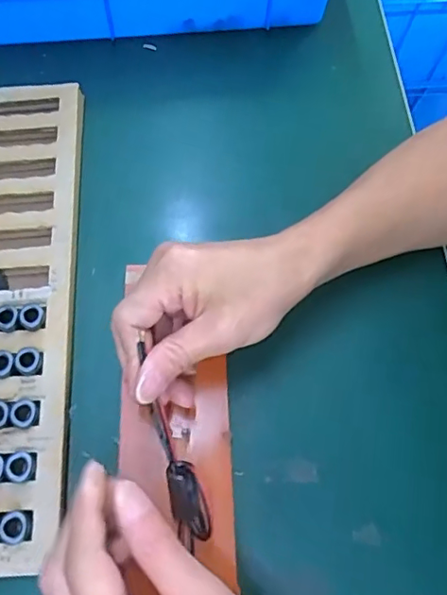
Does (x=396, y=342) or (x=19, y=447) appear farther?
(x=396, y=342)

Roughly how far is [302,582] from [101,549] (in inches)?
5.62

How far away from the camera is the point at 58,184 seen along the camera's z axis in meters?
0.411

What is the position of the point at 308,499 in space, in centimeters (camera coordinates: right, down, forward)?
(5.2, 12.5, 38.1)

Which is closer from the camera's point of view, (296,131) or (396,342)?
(396,342)

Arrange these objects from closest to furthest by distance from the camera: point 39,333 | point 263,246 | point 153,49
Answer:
point 263,246, point 39,333, point 153,49

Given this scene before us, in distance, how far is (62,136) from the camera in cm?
42.1

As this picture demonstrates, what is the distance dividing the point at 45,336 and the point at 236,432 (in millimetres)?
145

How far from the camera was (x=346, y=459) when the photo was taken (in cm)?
38.8

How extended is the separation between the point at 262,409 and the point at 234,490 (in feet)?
0.174

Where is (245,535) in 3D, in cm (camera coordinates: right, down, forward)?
(1.1, 14.4, 37.2)

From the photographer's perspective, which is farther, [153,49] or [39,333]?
[153,49]

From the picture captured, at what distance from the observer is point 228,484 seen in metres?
0.376

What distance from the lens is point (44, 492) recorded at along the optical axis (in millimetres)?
349

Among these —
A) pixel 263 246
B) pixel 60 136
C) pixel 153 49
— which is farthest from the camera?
pixel 153 49

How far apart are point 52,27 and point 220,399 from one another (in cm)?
35.6

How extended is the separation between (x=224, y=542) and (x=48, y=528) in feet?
0.353

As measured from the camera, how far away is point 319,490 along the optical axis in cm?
38.2

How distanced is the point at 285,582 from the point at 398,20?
0.900 metres

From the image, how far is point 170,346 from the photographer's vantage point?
325 millimetres

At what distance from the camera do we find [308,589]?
365mm

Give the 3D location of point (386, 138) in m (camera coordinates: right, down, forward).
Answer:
(0.148, -0.146, 0.490)

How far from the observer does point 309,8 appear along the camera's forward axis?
0.461 metres
